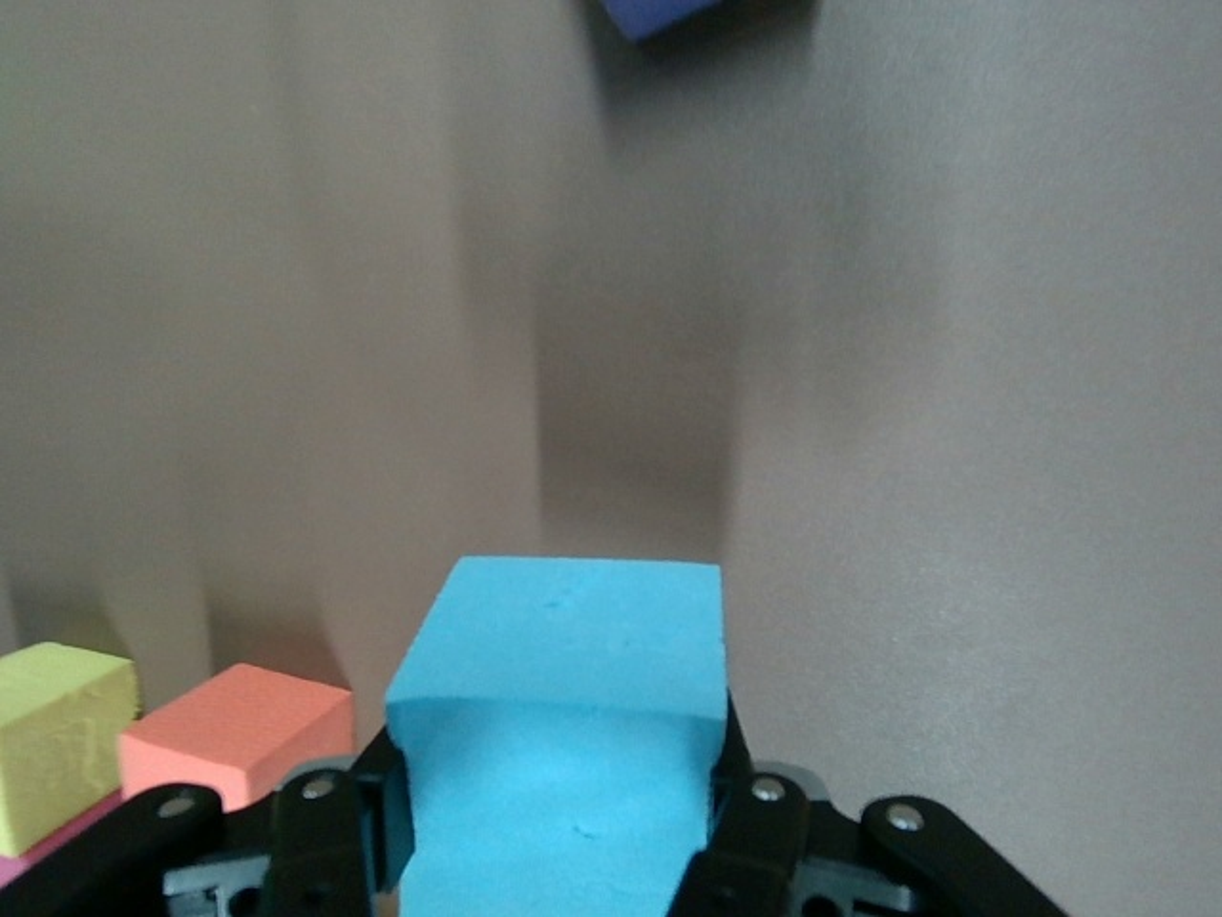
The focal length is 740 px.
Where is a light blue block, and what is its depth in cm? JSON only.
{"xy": [558, 692], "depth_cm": 12.5}
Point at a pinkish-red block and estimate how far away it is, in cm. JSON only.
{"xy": [235, 734], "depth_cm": 27.1}
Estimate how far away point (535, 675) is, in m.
0.13
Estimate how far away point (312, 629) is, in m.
0.30
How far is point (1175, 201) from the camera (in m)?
0.19
